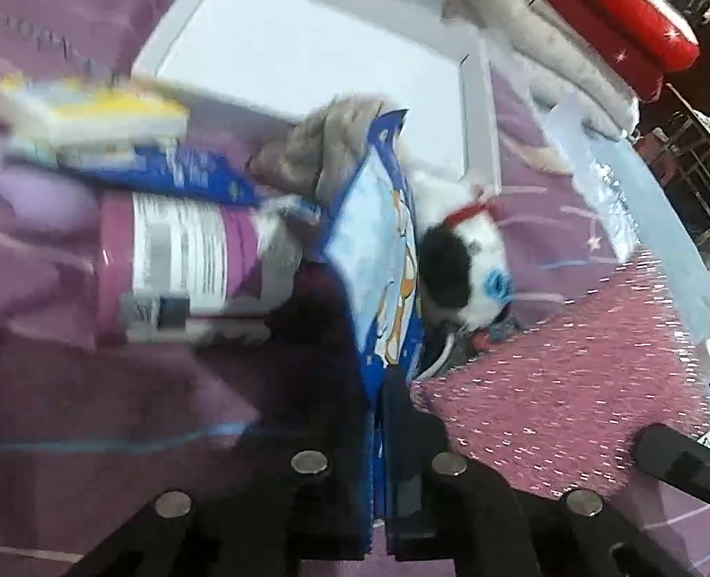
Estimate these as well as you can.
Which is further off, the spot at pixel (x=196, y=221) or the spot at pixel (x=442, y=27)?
The spot at pixel (x=442, y=27).
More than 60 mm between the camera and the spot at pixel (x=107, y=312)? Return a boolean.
True
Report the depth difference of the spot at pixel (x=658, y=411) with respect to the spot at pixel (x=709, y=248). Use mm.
Roughly -1515 mm.
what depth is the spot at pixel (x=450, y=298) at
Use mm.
Roughly 174 mm.
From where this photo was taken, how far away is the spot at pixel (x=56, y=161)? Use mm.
Roughly 144 mm.
